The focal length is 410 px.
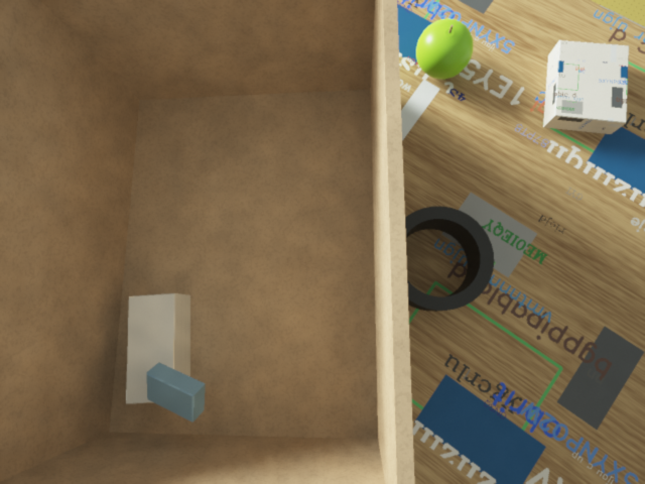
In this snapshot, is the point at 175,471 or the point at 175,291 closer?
the point at 175,471

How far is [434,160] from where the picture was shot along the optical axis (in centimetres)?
45.9

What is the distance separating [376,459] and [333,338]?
12.2 centimetres

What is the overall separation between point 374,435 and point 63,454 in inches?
11.23

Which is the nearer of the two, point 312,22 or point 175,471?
point 175,471

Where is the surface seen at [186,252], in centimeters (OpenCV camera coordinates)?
(-15.3, 1.2, 46.0)

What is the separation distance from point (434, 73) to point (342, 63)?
0.10 meters

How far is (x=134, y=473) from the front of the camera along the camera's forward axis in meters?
0.32

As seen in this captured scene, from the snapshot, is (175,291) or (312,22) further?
(175,291)

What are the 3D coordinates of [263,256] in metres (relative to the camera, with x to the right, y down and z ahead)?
(-0.065, 0.016, 0.451)

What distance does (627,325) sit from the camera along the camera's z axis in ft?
1.34

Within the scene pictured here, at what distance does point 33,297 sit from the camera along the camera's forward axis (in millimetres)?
333

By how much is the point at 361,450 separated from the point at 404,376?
0.20m

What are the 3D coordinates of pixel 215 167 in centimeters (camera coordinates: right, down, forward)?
(-12.6, -8.7, 47.6)

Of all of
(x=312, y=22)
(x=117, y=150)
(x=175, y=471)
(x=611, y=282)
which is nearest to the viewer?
(x=175, y=471)

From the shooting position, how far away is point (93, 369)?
406 mm

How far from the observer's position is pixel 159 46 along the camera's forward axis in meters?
0.40

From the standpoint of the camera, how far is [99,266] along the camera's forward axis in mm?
418

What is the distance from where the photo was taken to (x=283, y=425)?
41.7 centimetres

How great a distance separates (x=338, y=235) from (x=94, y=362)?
0.28 meters

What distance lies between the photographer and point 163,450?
372 millimetres

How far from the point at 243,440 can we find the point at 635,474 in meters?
0.38

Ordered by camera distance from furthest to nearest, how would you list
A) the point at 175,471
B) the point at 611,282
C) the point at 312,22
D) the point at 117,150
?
the point at 117,150 > the point at 611,282 > the point at 312,22 > the point at 175,471
